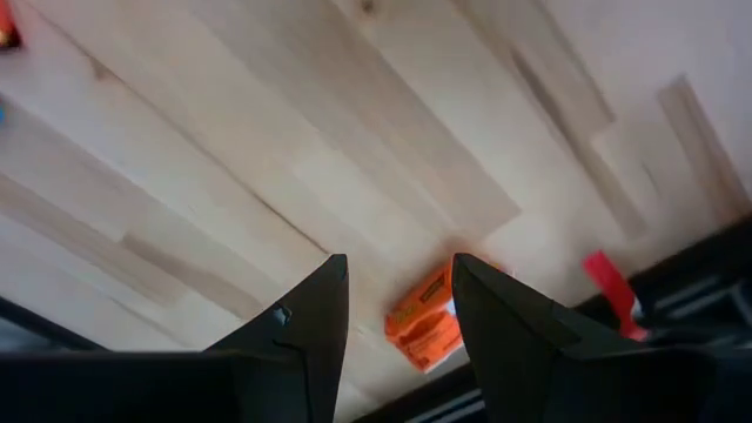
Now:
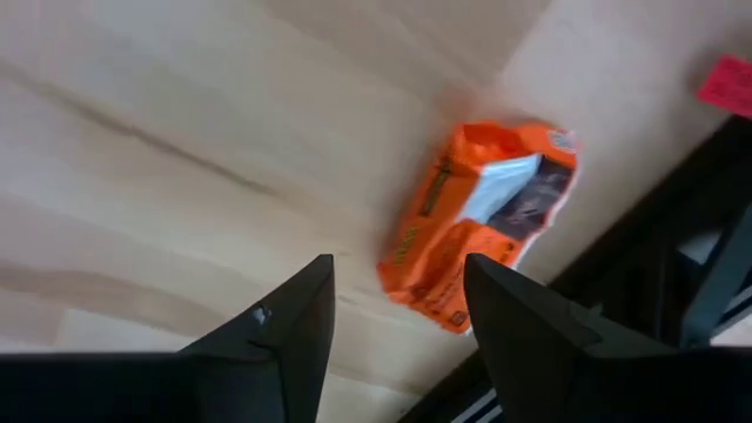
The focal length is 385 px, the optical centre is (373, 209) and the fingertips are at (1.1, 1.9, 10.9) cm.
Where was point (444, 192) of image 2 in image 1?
[436, 293]
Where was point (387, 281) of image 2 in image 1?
[388, 328]
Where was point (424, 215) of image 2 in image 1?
[422, 301]
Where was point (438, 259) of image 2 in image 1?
[422, 325]
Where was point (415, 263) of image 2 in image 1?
[408, 324]
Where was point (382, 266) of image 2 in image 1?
[387, 317]
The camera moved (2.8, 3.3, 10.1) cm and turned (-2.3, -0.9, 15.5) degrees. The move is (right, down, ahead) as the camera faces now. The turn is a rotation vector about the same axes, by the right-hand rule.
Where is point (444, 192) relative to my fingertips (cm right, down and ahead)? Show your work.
Same point in image 1: (436, 293)
Lens distortion: small
With the camera's turn undone = (436, 293) rotated by (2.3, 0.9, -15.5) degrees = (460, 257)
Disparity in y = 257 - 192 = 65 px
Pixels from centre = 257 - 209 = 48 px
Depth = (focal length · move down - pixels from centre · move ahead) / disparity = (385 · 3.3 - 48 · 10.1) / 65 = (1270.5 - 484.8) / 65 = 785.7 / 65 = 12.1 cm
Right of the camera = (x - centre x) · depth / focal length = (444 - 373) · 12.1 / 385 = 2.2 cm
Down from the camera = (y - centre y) · depth / focal length = (192 - 209) · 12.1 / 385 = -0.5 cm
Offset = (right, down, depth) - fingertips = (2.2, -0.5, 12.1) - (1.1, 1.9, 10.9) = (1.1, -2.4, 1.2) cm
Between the fingers? no
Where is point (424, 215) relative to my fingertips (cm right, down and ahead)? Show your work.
Same point in image 1: (422, 301)
Lens distortion: small
With the camera's turn undone = (422, 301) rotated by (2.3, 0.9, -15.5) degrees = (448, 268)
Disparity in y = 268 - 215 = 53 px
Pixels from centre = 268 - 209 = 59 px
Depth = (focal length · move down - pixels from centre · move ahead) / disparity = (385 · 3.3 - 59 · 10.1) / 53 = (1270.5 - 595.9) / 53 = 674.6 / 53 = 12.7 cm
Right of the camera = (x - centre x) · depth / focal length = (424 - 373) · 12.7 / 385 = 1.7 cm
Down from the camera = (y - centre y) · depth / focal length = (215 - 209) · 12.7 / 385 = 0.2 cm
Offset = (right, down, depth) - fingertips = (1.7, 0.2, 12.7) - (1.1, 1.9, 10.9) = (0.6, -1.7, 1.8) cm
Between the fingers? no
